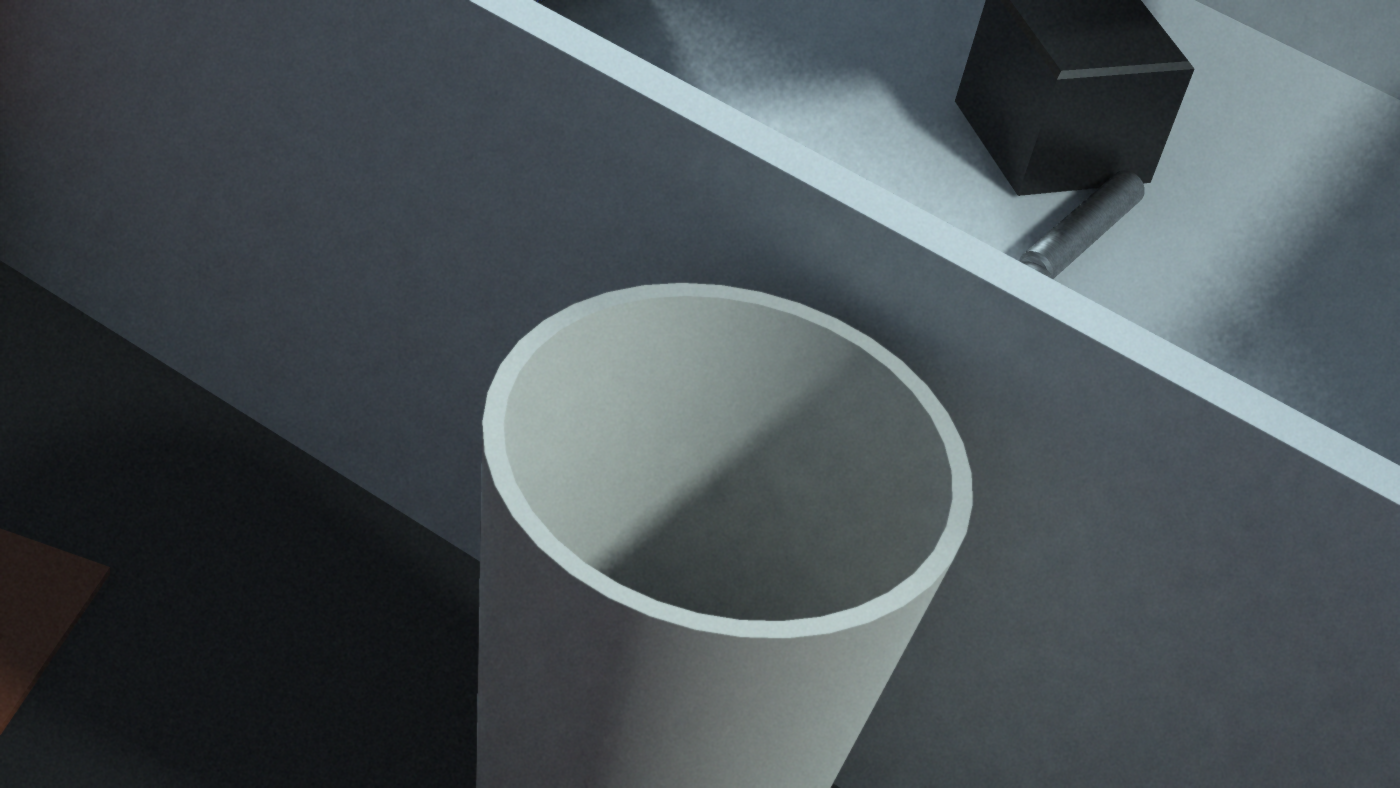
Query: Tell me which of the surface at (207, 23) and the cube at (1072, 91) is more distant from the lens.
Result: the cube at (1072, 91)
Query: From this vantage point, how far off is the surface at (1152, 751)?
Result: approximately 39.4 cm
Query: How far would I have to move to get from the surface at (520, 297) to the cube at (1072, 91) in a straight line?
Result: approximately 18.6 cm
Query: is the surface at (520, 297) closer than 80 cm to the camera
Result: yes
Query: closest to cam between the surface at (903, 293) and the surface at (1061, 137)?
Result: the surface at (903, 293)
Query: camera to the surface at (80, 239) distance pls
Result: approximately 48.4 cm
Query: Give me the depth of the surface at (871, 259).
Result: approximately 37.3 cm
